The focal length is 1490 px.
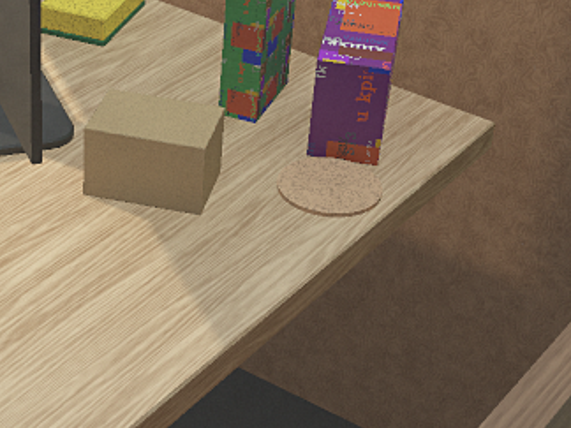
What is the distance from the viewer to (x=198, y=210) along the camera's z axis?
1.199 metres

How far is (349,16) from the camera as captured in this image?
51.88 inches

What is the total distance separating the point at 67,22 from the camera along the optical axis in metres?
1.434

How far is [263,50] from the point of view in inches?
51.17

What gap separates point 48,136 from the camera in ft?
4.158

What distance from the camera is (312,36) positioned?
1.897m

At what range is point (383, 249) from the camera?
78.03 inches

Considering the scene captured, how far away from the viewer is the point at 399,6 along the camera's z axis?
134.4cm

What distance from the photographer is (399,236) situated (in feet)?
6.424
